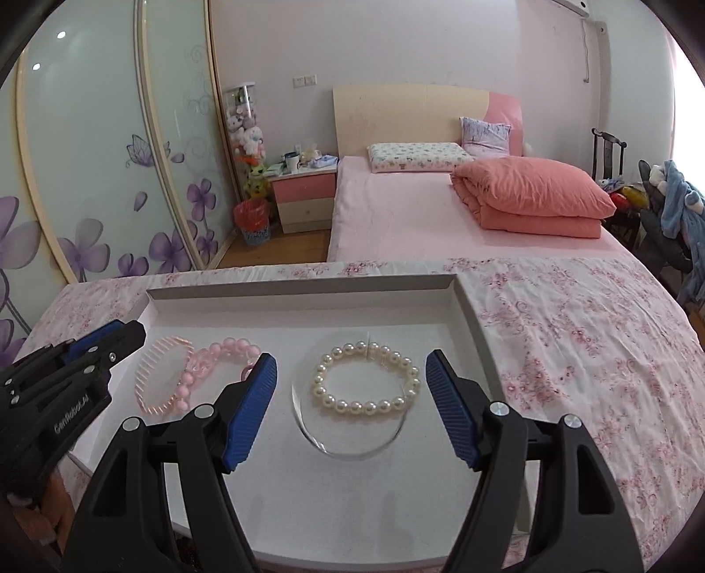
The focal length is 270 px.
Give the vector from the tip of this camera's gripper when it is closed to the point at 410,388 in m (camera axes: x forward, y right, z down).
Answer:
(0.046, 0.039, 0.033)

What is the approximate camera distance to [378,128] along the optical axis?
1730 millimetres

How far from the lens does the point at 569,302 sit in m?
0.224

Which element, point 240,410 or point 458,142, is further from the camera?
point 458,142

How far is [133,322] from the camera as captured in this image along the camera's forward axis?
13.6 cm

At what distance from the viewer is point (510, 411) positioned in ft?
0.224

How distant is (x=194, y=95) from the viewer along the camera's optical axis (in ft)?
4.146

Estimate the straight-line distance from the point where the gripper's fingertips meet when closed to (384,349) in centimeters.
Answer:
7.4

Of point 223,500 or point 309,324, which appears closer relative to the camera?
point 223,500

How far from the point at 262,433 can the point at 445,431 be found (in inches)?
4.78

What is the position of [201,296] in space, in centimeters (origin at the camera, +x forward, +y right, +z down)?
(24.7, -15.3, 1.0)

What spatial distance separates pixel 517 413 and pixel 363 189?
4.497 ft

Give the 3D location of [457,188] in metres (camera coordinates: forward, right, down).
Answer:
(1.241, 0.530, -0.491)

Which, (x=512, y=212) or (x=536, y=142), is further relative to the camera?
(x=536, y=142)

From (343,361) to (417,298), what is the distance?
0.085 m

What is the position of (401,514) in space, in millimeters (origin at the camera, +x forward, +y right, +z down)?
(112, 28, 130)

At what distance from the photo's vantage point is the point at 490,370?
0.503 ft

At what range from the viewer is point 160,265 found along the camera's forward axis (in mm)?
1176

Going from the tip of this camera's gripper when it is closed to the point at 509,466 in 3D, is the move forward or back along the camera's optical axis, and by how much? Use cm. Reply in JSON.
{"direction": "back", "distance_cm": 8.1}

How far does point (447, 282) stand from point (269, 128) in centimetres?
209.0

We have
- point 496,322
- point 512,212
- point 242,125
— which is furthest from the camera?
point 242,125

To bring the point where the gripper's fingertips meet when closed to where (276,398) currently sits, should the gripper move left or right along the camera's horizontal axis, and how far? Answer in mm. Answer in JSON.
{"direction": "left", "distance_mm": 56}

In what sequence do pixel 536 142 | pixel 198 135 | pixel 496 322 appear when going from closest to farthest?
pixel 496 322
pixel 198 135
pixel 536 142

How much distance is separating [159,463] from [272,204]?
6.770 feet

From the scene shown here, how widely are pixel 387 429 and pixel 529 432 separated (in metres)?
0.111

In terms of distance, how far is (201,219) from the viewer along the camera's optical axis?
1.548 m

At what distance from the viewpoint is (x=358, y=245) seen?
933mm
